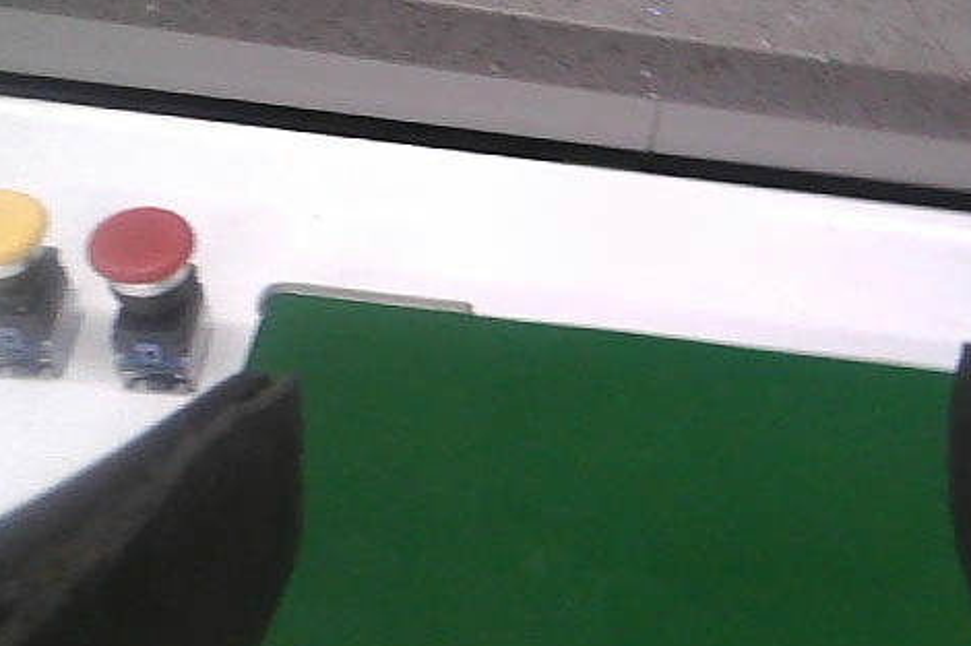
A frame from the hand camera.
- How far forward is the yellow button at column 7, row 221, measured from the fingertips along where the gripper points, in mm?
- 262mm ahead.
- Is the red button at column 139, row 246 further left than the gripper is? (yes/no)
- yes
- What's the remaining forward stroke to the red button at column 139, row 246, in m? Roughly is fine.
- 0.26m from the fingertips.
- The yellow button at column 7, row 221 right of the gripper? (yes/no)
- no
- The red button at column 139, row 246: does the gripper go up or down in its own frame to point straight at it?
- Move the gripper down.
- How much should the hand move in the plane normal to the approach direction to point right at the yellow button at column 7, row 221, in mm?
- Shift 226mm left and 68mm down.
